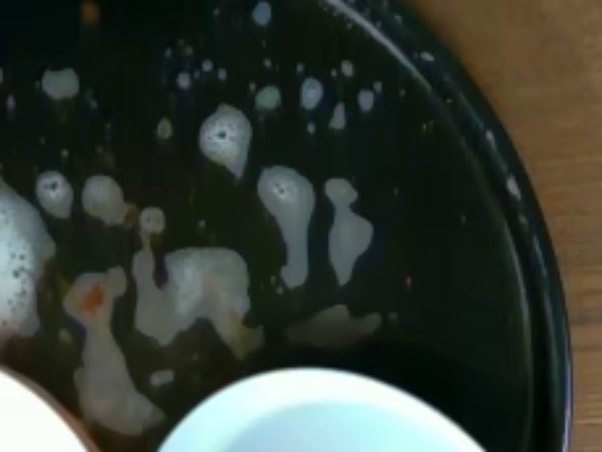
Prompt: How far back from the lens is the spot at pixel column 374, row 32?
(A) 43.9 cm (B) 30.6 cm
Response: (B) 30.6 cm

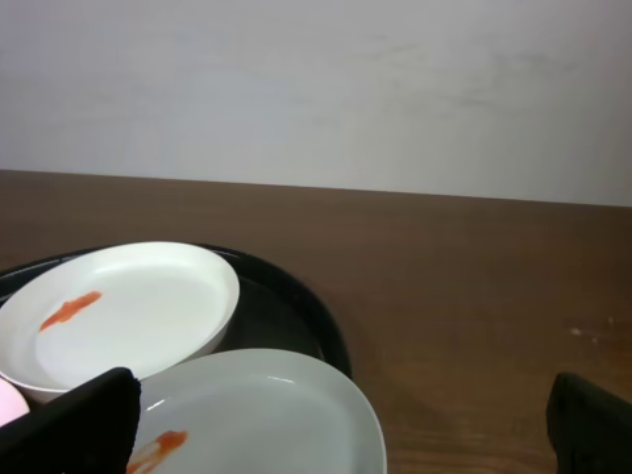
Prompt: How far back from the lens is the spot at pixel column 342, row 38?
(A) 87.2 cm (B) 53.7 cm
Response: (B) 53.7 cm

